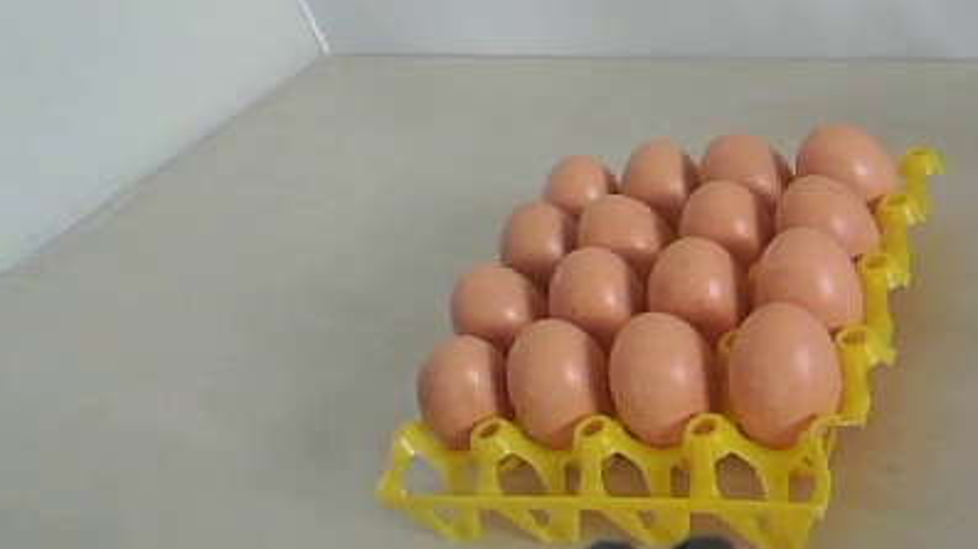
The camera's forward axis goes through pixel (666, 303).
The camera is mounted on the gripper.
Give the 3D coordinates of the brown egg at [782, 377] relative to the camera origin, in mm, with the axis convention x right, y up, z forward. (43, -29, 449)
